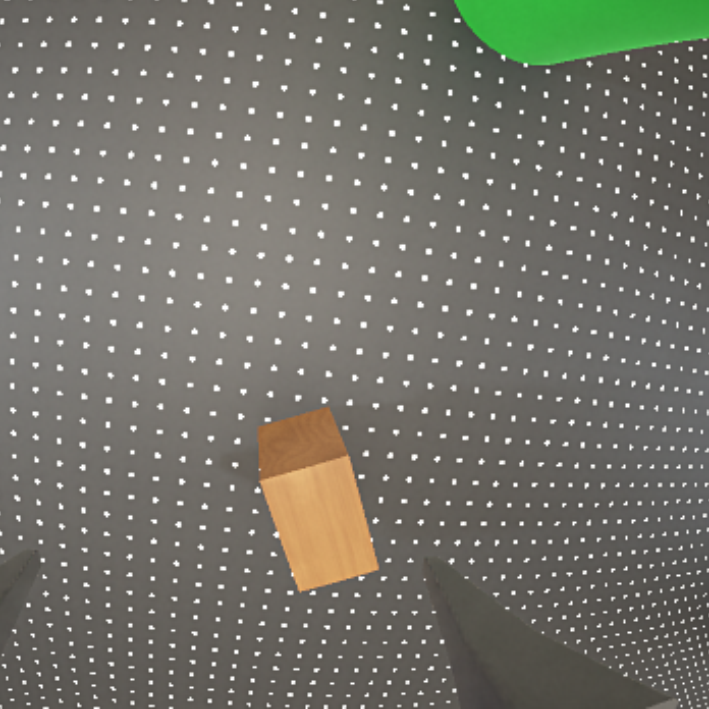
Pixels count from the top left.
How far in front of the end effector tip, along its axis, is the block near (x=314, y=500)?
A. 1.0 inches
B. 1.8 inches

A

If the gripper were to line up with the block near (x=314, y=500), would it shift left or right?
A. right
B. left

A

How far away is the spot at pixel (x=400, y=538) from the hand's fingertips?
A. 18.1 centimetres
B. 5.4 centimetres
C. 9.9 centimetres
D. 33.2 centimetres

C

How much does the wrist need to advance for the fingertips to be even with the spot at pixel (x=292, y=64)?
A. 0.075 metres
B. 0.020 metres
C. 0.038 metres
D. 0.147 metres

A

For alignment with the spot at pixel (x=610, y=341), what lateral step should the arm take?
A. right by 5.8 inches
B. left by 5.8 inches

A

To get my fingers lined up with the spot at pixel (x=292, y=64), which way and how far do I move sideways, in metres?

Right by 0.019 metres.

